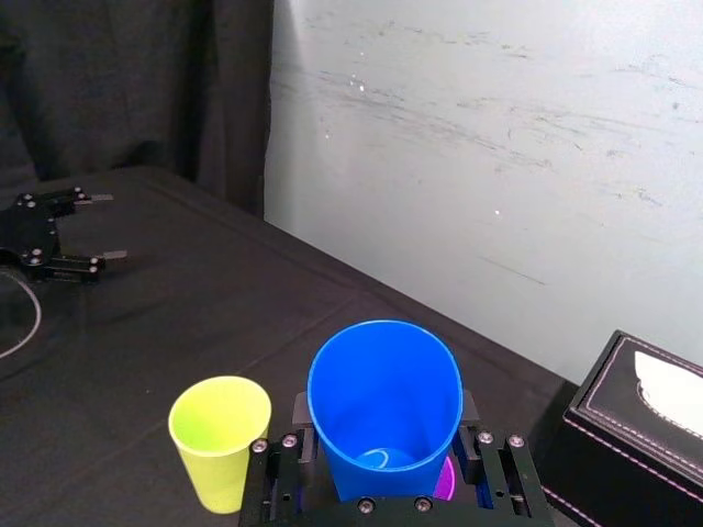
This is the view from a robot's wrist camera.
(1) does the spot at (303,335) exceed 90 centimeters in distance from the camera
(a) Yes
(b) No
Solution: b
(2) Depth of the blue cup @ (383,406) from the viewer?
(a) 19.7 centimeters
(b) 10.9 centimeters
Solution: a
(3) I'd like the distance from the camera to the yellow-green cup @ (220,440).
(a) 15.5 centimeters
(b) 32.4 centimeters
Solution: b
(4) Which one is more in the foreground, the spot at (187,59) or the spot at (626,79)?
(a) the spot at (626,79)
(b) the spot at (187,59)
Solution: a
(5) Relative to the camera, is the spot at (439,154) nearer than the spot at (553,181)?
(a) Yes
(b) No
Solution: b
(6) Range to the spot at (404,59)?
(a) 150.2 centimeters
(b) 35.4 centimeters
(c) 17.2 centimeters
(d) 73.0 centimeters
Solution: d
(7) Measure the spot at (439,154) to the blue cup @ (383,406), straight line.
(a) 62.6 centimeters
(b) 29.3 centimeters
Solution: a
(8) distance camera the spot at (118,216)
(a) 205.3 centimeters
(b) 38.1 centimeters
(c) 117.1 centimeters
(d) 66.8 centimeters
Solution: d
